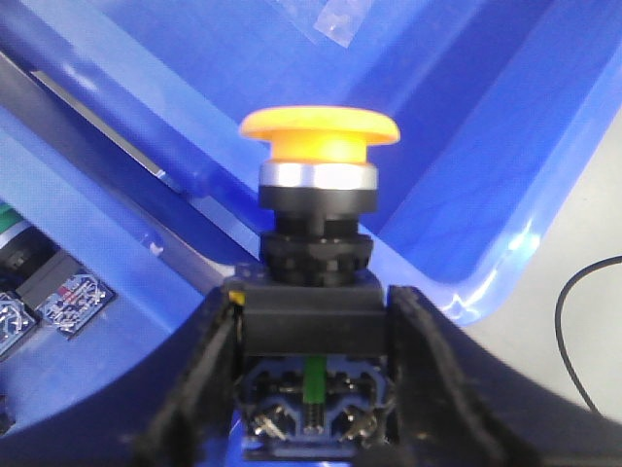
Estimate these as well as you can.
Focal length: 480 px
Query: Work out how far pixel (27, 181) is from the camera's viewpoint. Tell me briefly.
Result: It's about 5.7 inches away.
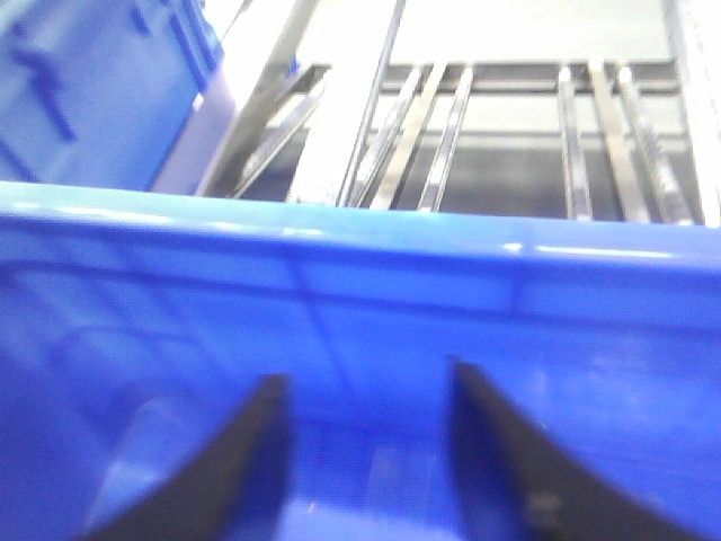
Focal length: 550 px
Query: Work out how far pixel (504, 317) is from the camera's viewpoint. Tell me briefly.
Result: It's about 7.0 inches away.
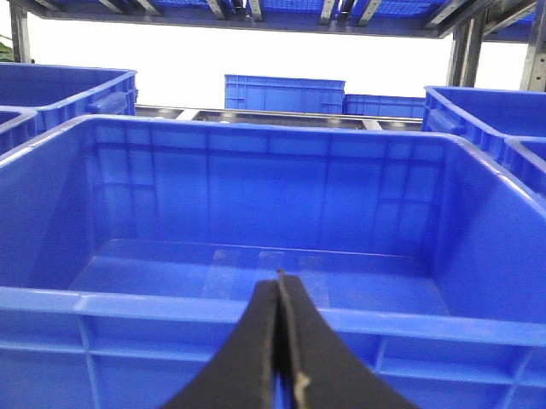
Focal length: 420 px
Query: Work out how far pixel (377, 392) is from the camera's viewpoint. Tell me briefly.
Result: It's about 2.5 inches away.
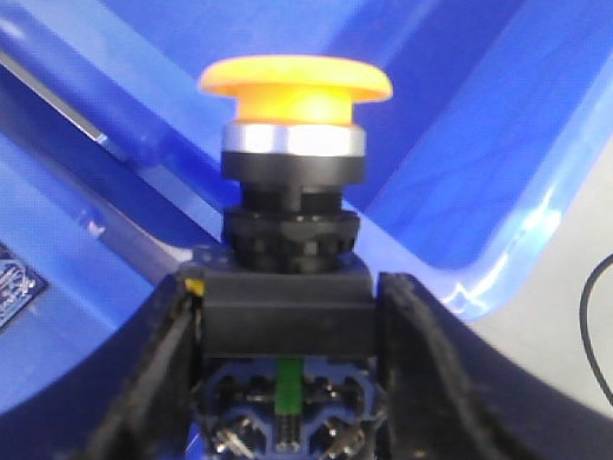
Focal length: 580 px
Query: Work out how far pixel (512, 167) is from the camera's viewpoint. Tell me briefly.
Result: It's about 8.1 inches away.
